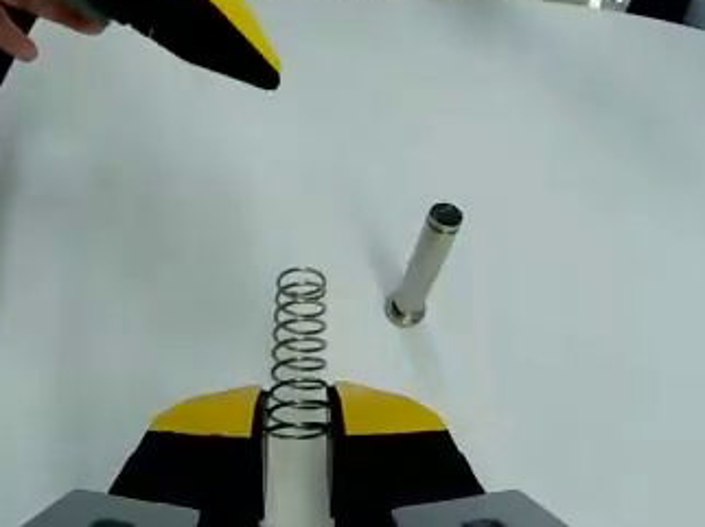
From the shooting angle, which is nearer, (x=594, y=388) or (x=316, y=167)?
(x=594, y=388)

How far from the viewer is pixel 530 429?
0.166 m

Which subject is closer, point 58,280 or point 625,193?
point 58,280

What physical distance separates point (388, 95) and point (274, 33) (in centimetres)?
12.1

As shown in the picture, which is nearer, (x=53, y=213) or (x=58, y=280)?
(x=58, y=280)

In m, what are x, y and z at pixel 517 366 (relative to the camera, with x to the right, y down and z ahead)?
(0.070, 0.044, 0.183)

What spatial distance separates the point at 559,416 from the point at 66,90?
342 mm

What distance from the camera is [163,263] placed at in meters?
0.187

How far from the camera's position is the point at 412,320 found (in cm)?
19.1

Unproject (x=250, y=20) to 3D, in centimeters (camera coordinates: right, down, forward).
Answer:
(-3.0, -7.4, 12.6)

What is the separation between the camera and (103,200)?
0.203 meters

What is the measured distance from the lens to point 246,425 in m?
0.093

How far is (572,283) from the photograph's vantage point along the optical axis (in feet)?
0.707

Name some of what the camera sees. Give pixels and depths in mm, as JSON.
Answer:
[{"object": "pin", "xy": [421, 267], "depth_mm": 166}, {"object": "spring", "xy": [301, 322], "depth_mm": 182}]

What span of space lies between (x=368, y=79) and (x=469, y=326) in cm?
19.8

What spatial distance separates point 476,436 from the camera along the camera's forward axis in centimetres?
16.2

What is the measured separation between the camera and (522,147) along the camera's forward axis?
283 millimetres

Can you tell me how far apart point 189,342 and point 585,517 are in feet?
0.557
